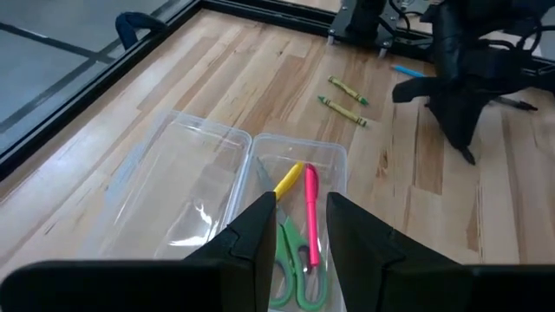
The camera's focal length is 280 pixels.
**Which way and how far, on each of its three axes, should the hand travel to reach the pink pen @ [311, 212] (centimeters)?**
3 cm right, 13 cm down, 22 cm forward

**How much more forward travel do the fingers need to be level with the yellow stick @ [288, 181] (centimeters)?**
25 cm

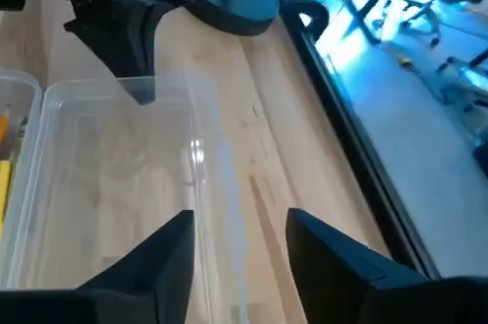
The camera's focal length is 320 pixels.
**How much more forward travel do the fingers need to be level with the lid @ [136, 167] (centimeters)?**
15 cm

